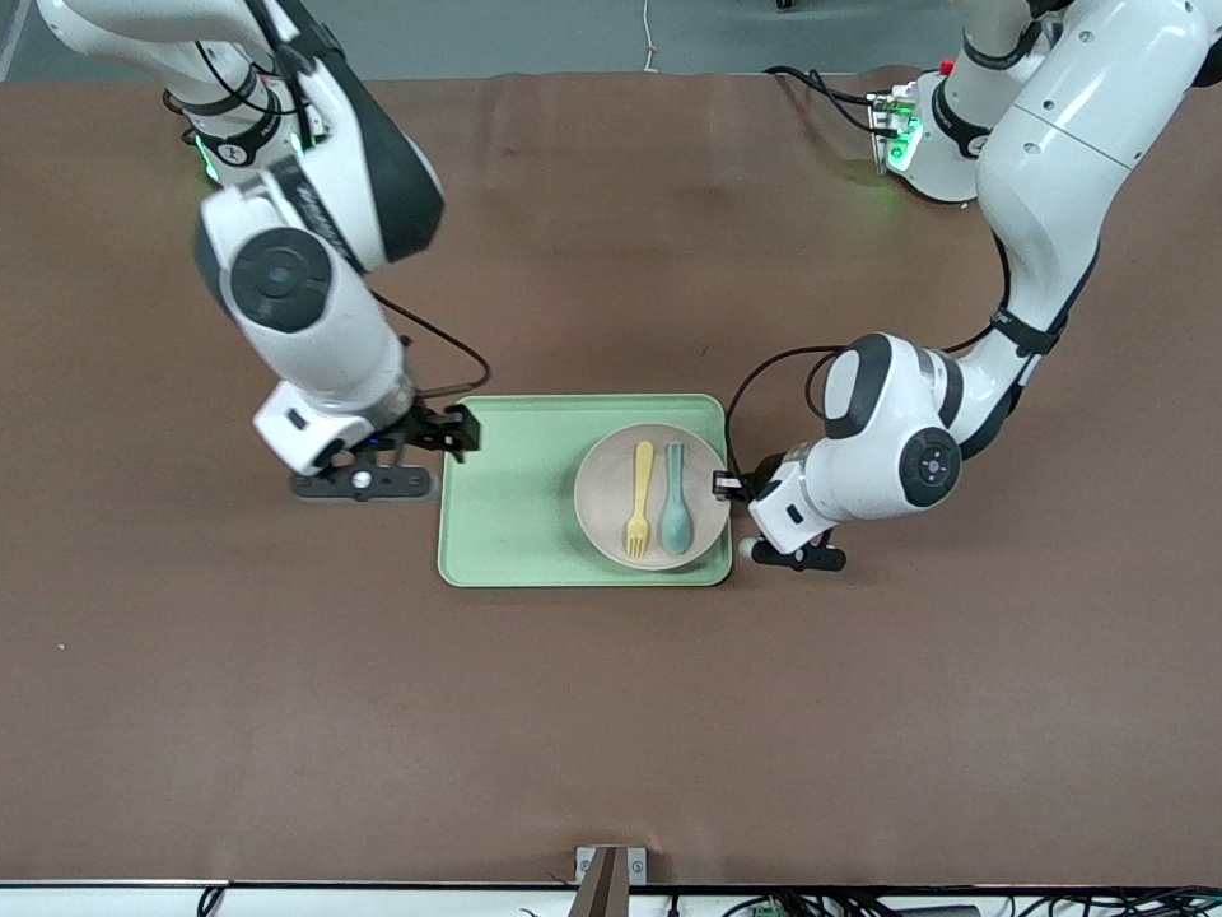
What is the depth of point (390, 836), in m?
0.984
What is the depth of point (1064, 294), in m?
0.739
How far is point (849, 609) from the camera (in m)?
1.067
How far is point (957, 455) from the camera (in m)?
0.739
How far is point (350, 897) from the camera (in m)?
0.974
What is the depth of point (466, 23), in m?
2.563
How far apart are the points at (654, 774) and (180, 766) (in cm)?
57.5
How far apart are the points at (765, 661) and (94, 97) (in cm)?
138.3
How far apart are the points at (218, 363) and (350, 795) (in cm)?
63.4
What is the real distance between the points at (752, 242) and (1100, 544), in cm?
63.3
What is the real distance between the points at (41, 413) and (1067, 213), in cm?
128.0
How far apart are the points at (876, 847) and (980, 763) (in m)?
0.163
